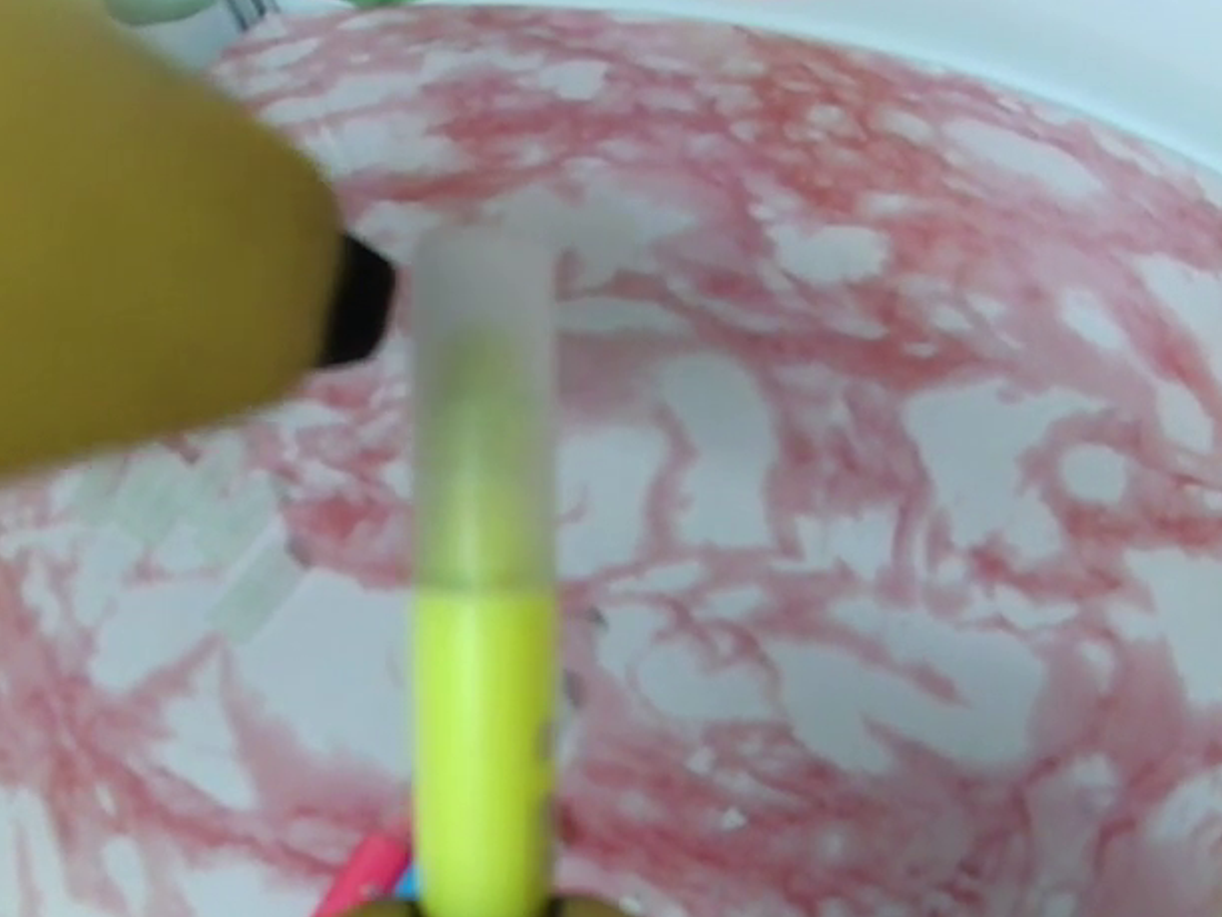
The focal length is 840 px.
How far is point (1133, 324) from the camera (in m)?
0.243
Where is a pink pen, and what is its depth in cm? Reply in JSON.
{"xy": [380, 858], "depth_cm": 22.1}
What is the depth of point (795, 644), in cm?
23.1
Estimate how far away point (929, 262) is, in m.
0.281
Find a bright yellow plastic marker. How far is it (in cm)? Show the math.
Pixel: (480, 284)
Edge pixels: (415, 701), (553, 700)
Apparent span = √((553 - 415)² + (701 - 700)²) = 138 px
Real span ≈ 1.4 cm
Distance = focal length × real span / apparent span = 840 × 1.4 / 138 = 8.5 cm
